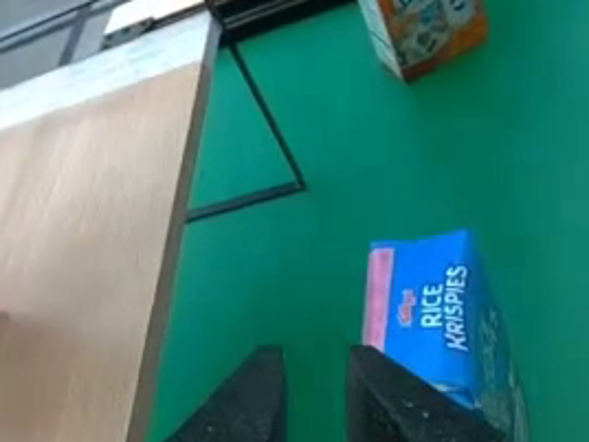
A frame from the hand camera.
Query: Could you work out the distance between the point at x=286, y=124 and the point at x=110, y=414?
(1) 21 cm
(2) 36 cm
Result: (2)
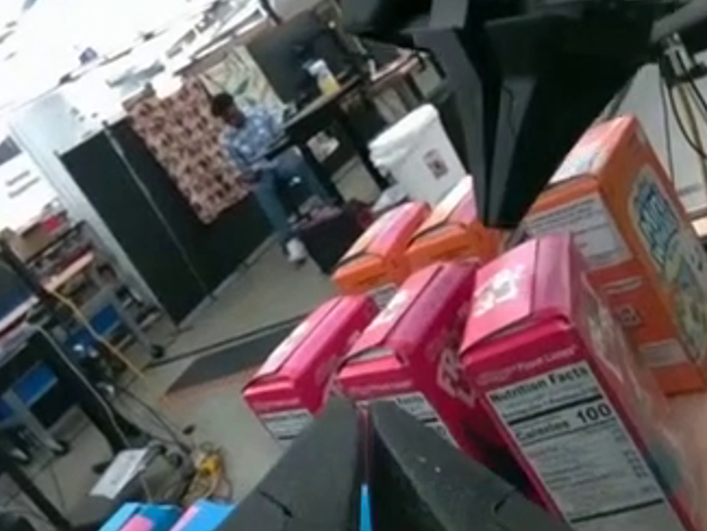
Query: Could you work out the distance between the point at x=309, y=57 and the point at x=68, y=214?
(1) 137 cm
(2) 208 cm
Result: (2)
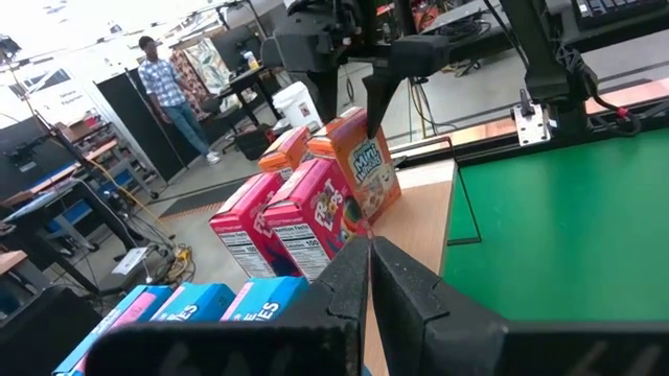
Query: Could you work out the distance between the point at x=9, y=171 and the point at x=284, y=116?
(1) 1120 cm
(2) 523 cm
(3) 244 cm
Result: (3)
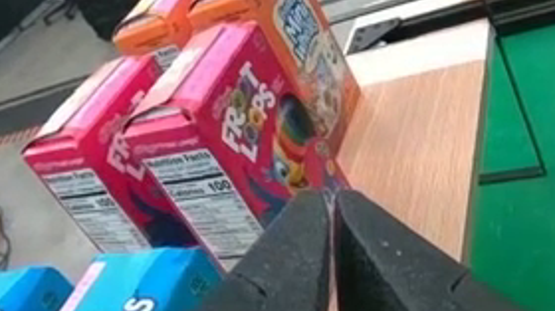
Query: Could you work out the distance between the point at x=446, y=84 and the point at x=546, y=50?
(1) 29 cm
(2) 17 cm
Result: (1)
